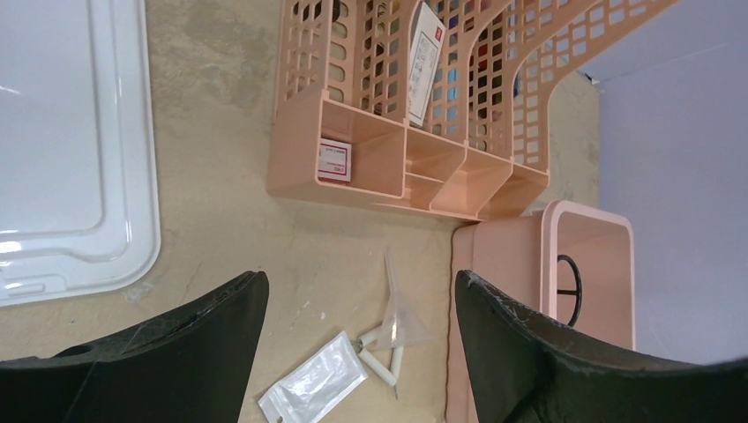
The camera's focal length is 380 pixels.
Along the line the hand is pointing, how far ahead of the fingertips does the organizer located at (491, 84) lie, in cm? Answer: 33.6cm
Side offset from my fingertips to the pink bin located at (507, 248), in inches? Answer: right by 5.6in
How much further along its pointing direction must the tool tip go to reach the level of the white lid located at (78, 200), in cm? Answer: 8.8cm
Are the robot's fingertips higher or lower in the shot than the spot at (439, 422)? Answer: higher
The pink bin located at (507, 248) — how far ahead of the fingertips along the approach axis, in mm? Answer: 162mm
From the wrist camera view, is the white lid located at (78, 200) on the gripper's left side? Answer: yes
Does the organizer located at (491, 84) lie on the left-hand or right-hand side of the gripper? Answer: right
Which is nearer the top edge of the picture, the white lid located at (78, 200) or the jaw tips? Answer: the white lid located at (78, 200)
